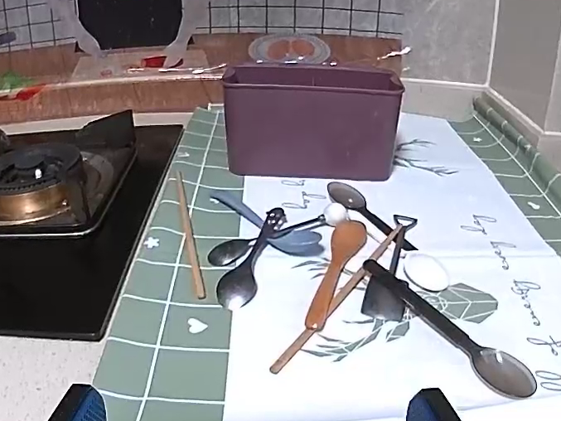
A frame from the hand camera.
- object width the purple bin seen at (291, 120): 18.1 centimeters
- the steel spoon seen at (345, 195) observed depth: 50.4 centimeters
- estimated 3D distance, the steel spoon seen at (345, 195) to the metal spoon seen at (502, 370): 25.3 centimeters
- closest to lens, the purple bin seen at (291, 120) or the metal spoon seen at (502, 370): The metal spoon
